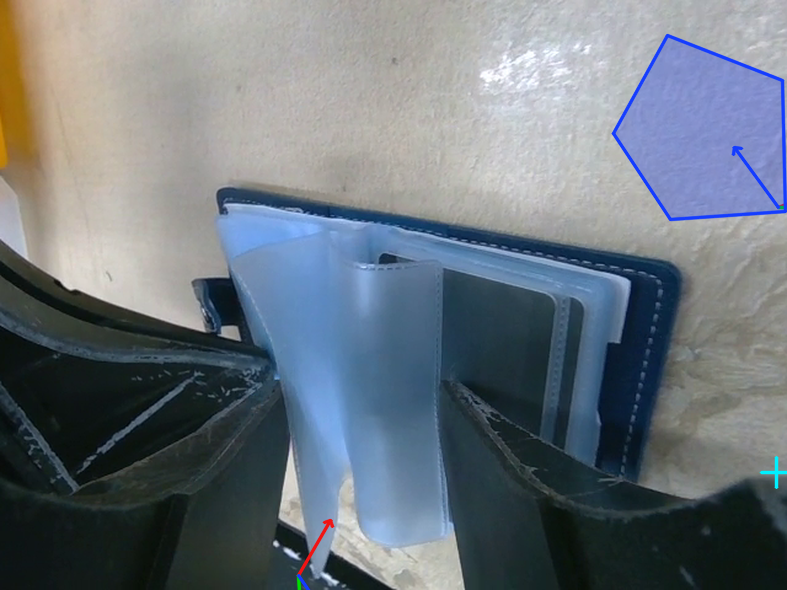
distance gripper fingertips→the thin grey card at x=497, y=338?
40 mm
